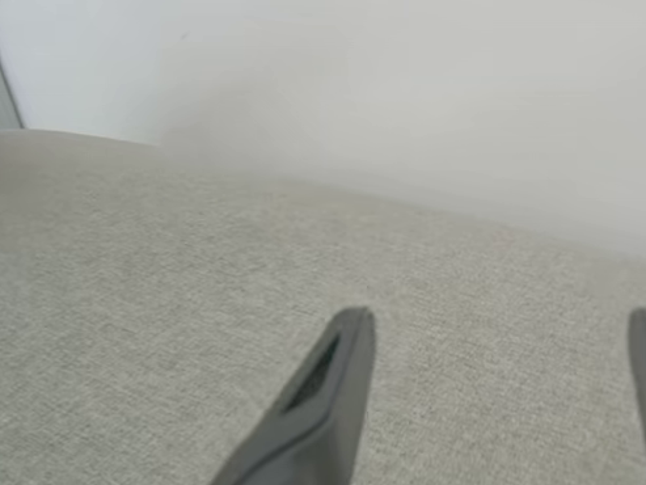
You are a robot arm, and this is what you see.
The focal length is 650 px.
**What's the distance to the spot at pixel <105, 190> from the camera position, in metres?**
Looks like 0.455 metres.

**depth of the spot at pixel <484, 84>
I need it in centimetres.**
The camera is 52.6 centimetres from the spot at pixel <484, 84>.

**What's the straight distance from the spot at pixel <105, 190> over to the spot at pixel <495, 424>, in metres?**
~0.322 metres

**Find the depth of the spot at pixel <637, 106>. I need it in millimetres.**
The camera is 452 millimetres from the spot at pixel <637, 106>.

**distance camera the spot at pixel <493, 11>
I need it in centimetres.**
The spot at pixel <493, 11> sits about 49.9 centimetres away.

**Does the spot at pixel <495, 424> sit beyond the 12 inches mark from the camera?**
No

